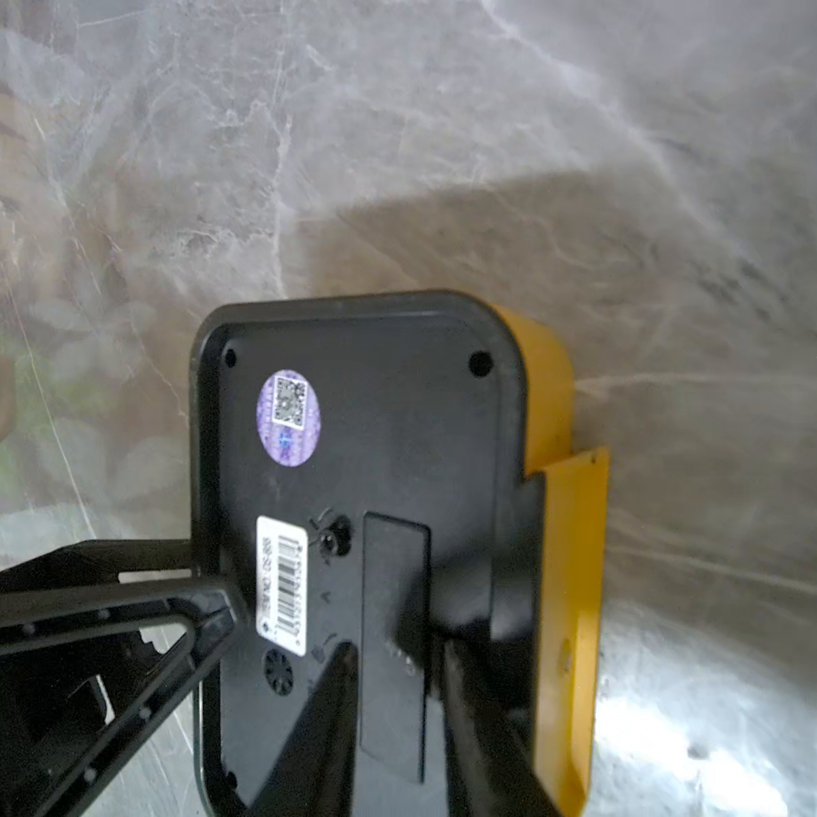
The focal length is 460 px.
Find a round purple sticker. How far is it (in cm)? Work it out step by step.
Pixel: (289, 421)
Edge pixels: (289, 370), (289, 466)
Apparent span = 466 - 370 = 96 px
Actual span ~ 2.4 cm
Depth = focal length * actual span / apparent span = 460 * 2.4 / 96 = 11.5 cm
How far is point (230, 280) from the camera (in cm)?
18.4
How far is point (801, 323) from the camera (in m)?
0.091
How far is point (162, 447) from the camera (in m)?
0.217
